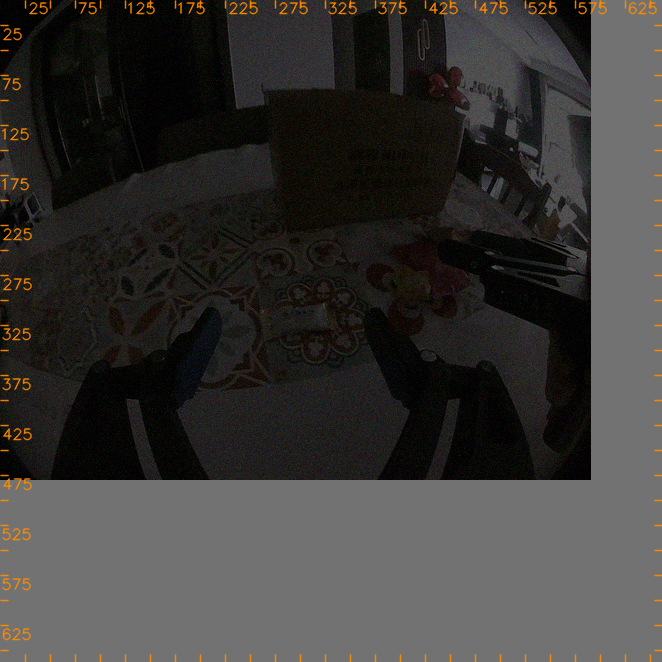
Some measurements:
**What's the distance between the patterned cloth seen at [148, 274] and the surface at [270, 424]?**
20.8 cm.

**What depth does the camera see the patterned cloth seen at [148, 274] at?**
22.6 cm.

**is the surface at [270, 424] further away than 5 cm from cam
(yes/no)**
Yes.

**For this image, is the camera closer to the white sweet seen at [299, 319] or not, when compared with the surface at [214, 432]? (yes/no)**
No.

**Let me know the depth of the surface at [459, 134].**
19.3 cm.

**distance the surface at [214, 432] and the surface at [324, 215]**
23.3 cm.

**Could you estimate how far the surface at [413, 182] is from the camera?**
23.6 cm.

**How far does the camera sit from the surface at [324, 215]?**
25.2 cm.

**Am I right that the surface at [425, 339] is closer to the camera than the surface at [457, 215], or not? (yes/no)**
Yes.

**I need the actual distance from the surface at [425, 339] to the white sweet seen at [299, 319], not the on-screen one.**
10.4 cm.

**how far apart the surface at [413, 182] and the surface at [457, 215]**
11.7 cm.

